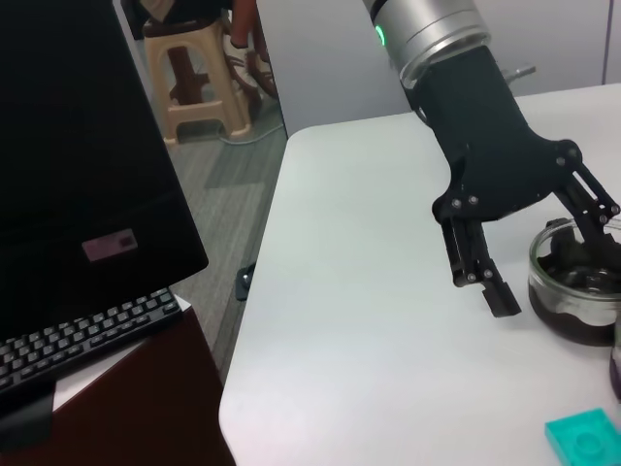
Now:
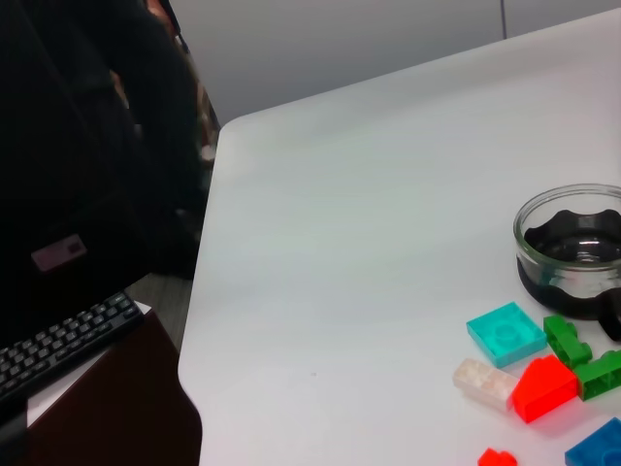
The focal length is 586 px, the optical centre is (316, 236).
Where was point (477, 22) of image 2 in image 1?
[577, 62]
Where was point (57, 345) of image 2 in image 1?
[93, 330]
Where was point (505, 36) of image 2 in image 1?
[603, 80]
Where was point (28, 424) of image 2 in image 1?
[54, 408]
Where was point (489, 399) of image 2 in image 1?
out of view
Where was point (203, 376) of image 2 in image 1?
[246, 422]
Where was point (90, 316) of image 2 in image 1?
[130, 305]
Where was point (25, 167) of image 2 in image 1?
[90, 157]
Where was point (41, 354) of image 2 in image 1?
[76, 338]
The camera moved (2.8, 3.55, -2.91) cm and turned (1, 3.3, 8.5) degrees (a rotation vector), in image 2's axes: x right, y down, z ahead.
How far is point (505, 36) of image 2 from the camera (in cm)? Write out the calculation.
Same point in image 1: (603, 80)
Lens distortion: small
With the camera's turn undone = (603, 80) rotated by (-1, -3.3, -8.5) degrees = (537, 58)
Shift in x = 537 − 505 = 32 px
Pixels from centre = 537 − 316 = 221 px
Depth = (focal length × move right − pixels from centre × move ahead) / shift = (586 × 2.8 − 221 × (-2.91)) / 32 = (1640.8 − (-643.11)) / 32 = 2283.91 / 32 = 71.4 cm
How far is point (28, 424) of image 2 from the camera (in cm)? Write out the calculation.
Same point in image 1: (54, 408)
Lens distortion: small
With the camera's turn undone = (54, 408) rotated by (-1, -3.3, -8.5) degrees = (41, 465)
Shift in y = 465 − 424 = 41 px
Pixels from centre = 465 − 236 = 229 px
Depth = (focal length × move down − pixels from centre × move ahead) / shift = (586 × 3.55 − 229 × (-2.91)) / 41 = (2080.3 − (-666.39)) / 41 = 2746.69 / 41 = 67.0 cm
